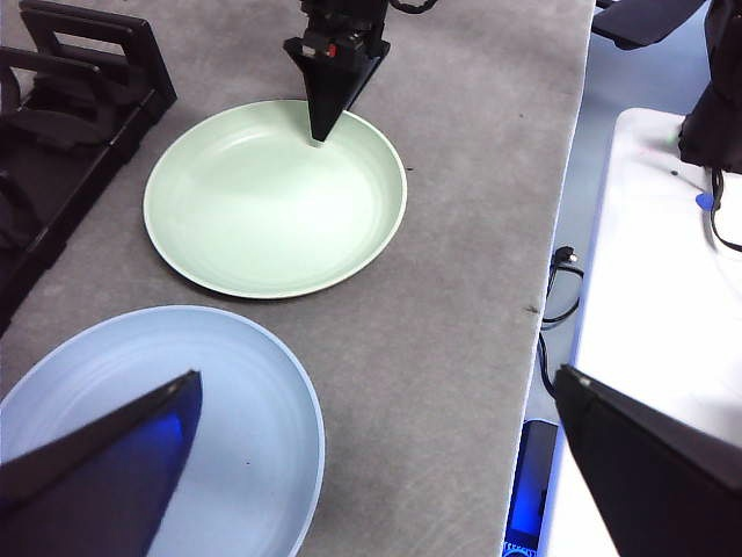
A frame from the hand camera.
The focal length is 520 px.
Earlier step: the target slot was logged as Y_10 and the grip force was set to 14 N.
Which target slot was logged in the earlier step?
The target slot was logged as Y_10.
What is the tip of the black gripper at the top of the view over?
The pale green plate
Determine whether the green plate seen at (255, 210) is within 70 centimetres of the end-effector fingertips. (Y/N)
Y
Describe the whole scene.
A pale green plate and a pale blue plate lie on a grey surface, with a black rack-like object at the left edge. A black gripper reaches in from the top over the green plate, and dark fingers show at the bottom corners. A white surface is on the right, with black cables in the gap between the two surfaces.
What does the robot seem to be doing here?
It seems to be handling plates on a table, perhaps to move them to the black rack.
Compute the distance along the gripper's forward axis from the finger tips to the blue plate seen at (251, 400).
~17.3 centimetres
